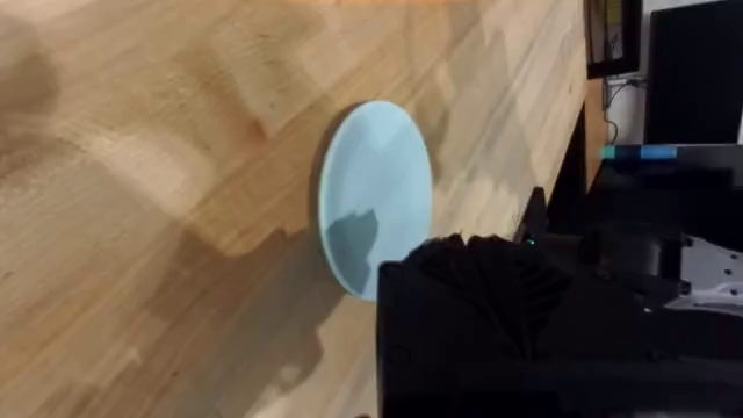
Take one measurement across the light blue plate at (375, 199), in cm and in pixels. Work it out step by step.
Actual size ≈ 11.4 cm
Opposite edges: (374, 101), (374, 300)
Size in pixels = 300 - 101 = 199 px
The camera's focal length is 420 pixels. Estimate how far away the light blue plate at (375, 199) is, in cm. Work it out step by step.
Depth = focal length × actual size / size in pixels = 420 × 11.4 / 199 = 24.1 cm
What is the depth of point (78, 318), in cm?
12.7
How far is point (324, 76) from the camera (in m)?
0.21
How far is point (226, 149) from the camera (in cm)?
16.6
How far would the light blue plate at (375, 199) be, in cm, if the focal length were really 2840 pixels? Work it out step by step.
Depth = focal length × actual size / size in pixels = 2840 × 11.4 / 199 = 162.7 cm
